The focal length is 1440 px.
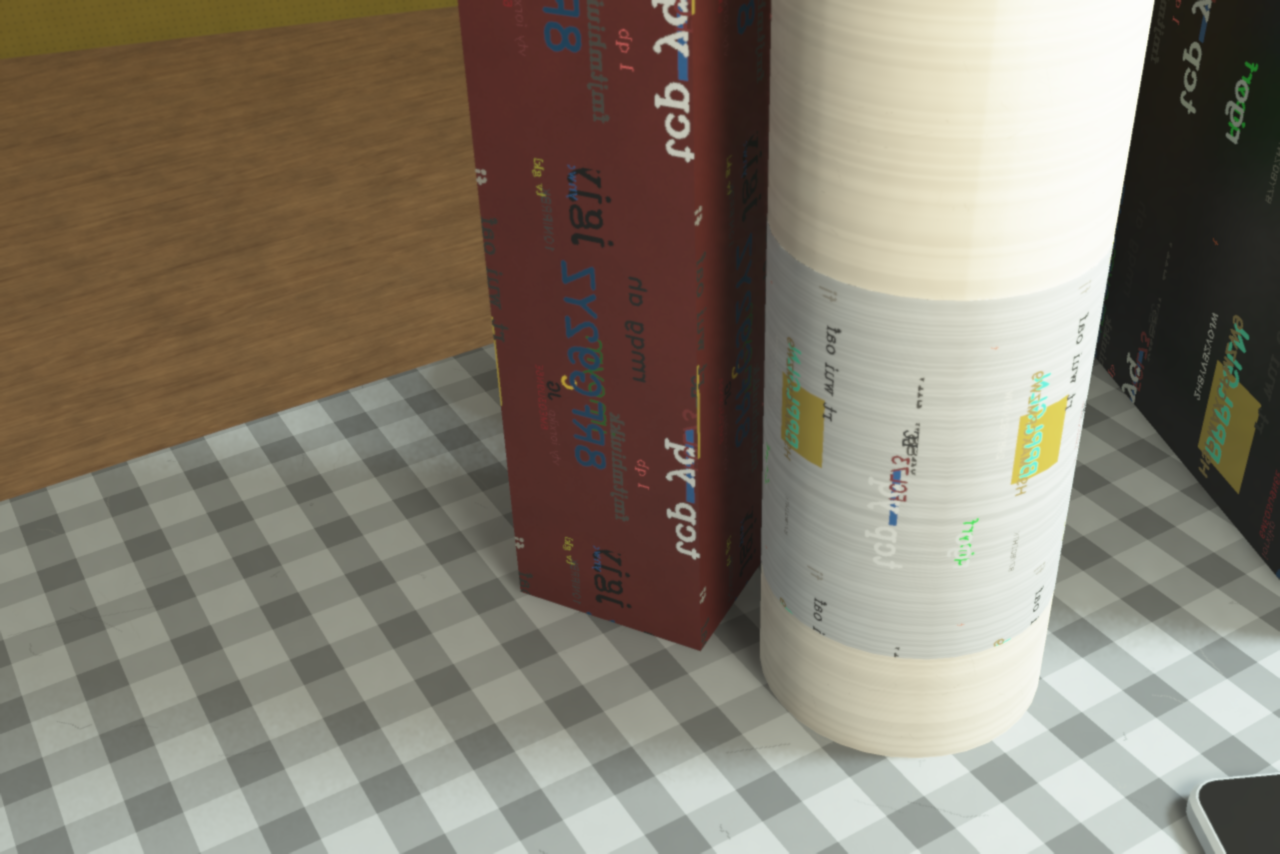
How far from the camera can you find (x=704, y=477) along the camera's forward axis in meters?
0.43

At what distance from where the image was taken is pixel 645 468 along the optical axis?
434 mm

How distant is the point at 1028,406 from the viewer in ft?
1.18

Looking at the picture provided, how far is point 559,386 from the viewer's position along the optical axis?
0.43 metres

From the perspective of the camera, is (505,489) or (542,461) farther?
(505,489)

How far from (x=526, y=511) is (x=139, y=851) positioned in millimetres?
152

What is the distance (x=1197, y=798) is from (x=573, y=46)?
265mm

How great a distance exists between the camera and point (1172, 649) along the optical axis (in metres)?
0.46

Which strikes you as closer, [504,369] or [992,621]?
[992,621]

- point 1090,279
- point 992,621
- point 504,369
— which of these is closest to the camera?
point 1090,279

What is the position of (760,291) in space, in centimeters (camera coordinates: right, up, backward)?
(3.6, 4.1, -43.5)

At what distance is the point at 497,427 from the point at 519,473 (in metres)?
0.12

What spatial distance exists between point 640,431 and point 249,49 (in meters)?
2.66

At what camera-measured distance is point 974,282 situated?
0.34 metres

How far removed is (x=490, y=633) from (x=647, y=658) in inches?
2.11

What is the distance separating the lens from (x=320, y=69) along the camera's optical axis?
2753 millimetres

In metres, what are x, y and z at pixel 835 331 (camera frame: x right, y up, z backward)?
(0.048, 0.024, -0.356)

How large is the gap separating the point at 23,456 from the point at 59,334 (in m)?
0.29

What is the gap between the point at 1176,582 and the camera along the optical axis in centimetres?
48.7

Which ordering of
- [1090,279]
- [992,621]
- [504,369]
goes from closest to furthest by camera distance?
[1090,279] → [992,621] → [504,369]

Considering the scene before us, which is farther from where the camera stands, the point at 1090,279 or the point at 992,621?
the point at 992,621

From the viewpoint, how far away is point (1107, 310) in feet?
1.92

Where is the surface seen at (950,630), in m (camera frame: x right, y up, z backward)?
(0.086, -0.056, -0.398)
